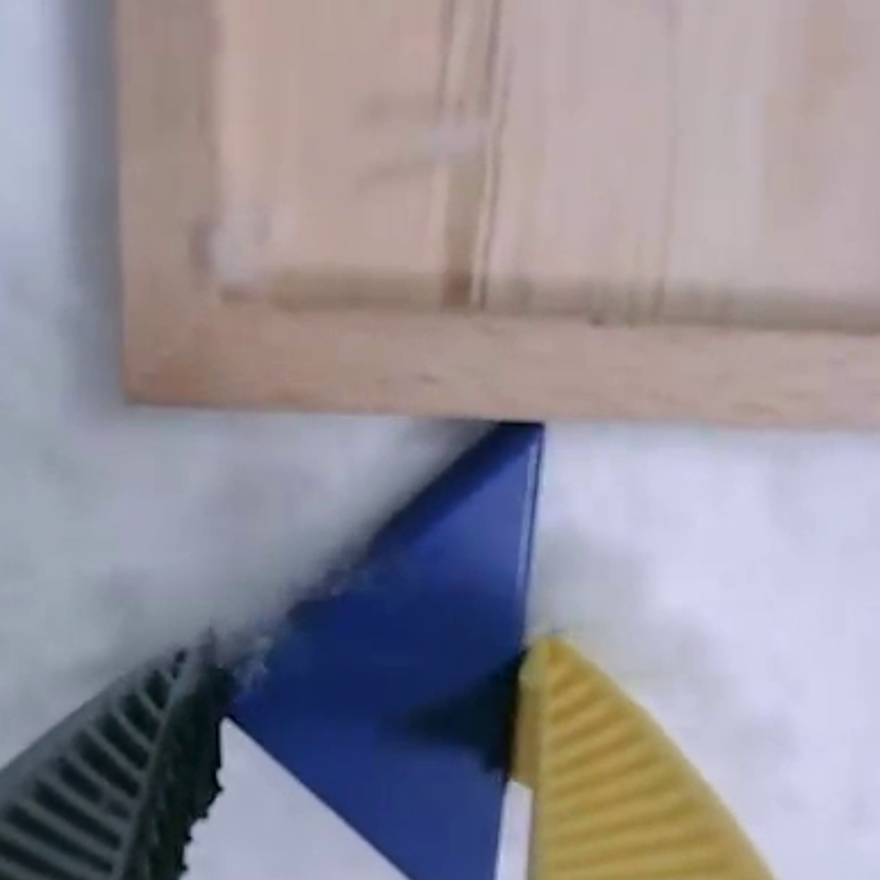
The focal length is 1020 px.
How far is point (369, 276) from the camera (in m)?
0.110
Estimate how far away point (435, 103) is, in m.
0.104
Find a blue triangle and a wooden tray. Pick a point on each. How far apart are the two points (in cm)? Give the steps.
Blue triangle: at (378, 696), depth ≈ 11.9 cm
Wooden tray: at (505, 183), depth ≈ 10.6 cm
Offset across the image ≈ 5.7 cm
Depth offset = 11.9 − 10.6 = 1.3 cm
Total distance = √(offset across the image² + depth offset²) = √(5.7² + 1.3²) = 5.8 cm
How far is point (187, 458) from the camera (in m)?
0.118
